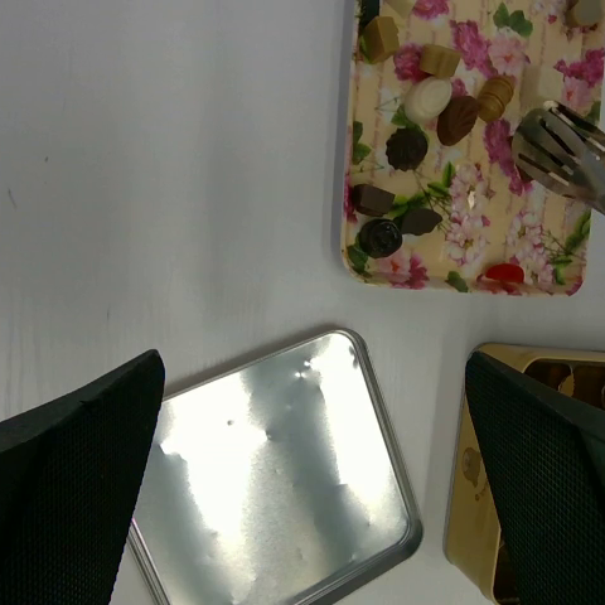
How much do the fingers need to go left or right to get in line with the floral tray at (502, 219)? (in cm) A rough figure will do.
14 centimeters right.
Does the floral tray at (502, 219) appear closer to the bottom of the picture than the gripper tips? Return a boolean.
False.
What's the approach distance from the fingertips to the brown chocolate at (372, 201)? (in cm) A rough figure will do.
18 centimeters.
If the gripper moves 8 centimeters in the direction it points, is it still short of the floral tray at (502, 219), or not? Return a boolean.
True
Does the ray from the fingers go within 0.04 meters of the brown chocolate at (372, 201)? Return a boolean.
False
